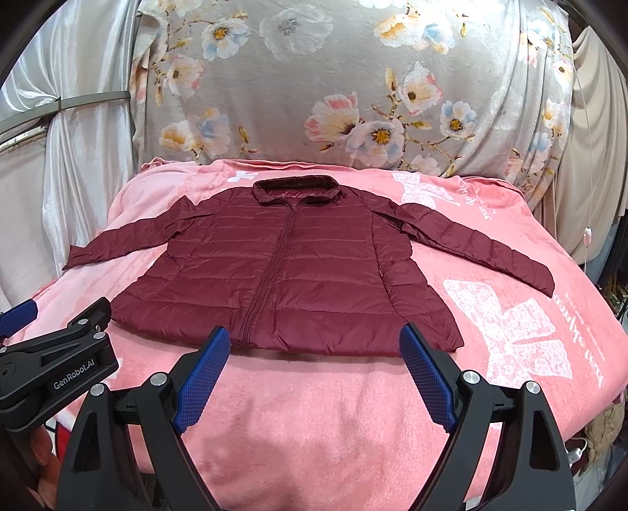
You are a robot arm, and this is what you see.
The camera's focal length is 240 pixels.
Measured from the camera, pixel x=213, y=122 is 0.69 m away.
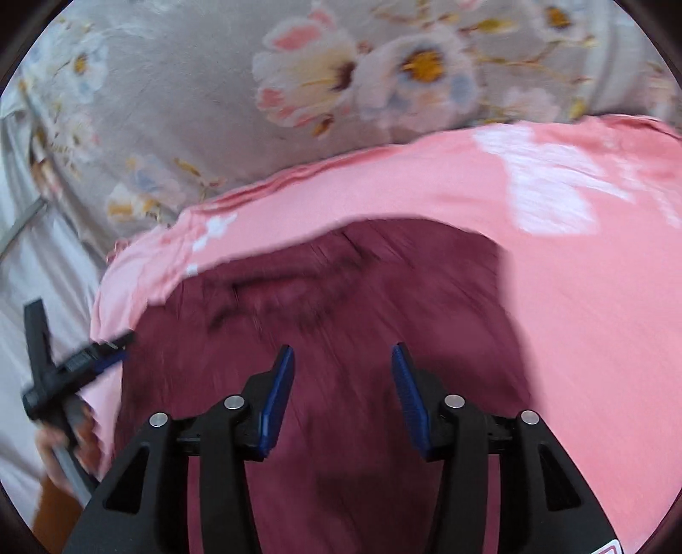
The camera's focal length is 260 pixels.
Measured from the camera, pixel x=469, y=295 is 0.20 m away.
